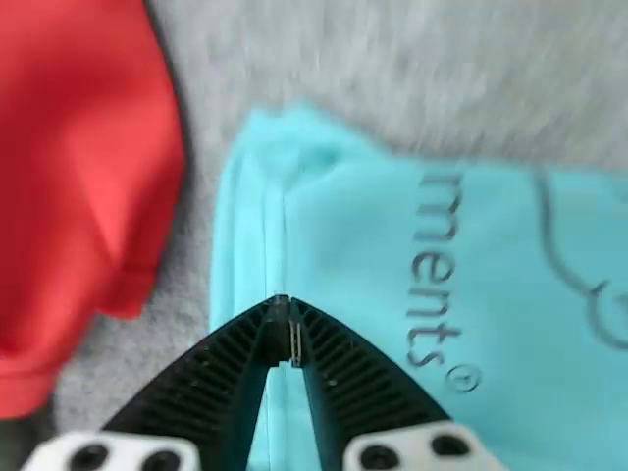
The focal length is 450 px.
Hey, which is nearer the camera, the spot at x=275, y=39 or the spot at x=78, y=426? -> spot at x=275, y=39
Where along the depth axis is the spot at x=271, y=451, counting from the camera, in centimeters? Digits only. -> 16.9
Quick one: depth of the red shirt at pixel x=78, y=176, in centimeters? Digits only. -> 14.8
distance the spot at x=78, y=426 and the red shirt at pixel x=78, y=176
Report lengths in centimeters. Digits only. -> 9.3
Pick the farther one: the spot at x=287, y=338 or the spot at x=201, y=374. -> spot at x=287, y=338
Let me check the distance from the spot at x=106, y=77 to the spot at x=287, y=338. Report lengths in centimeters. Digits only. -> 10.4
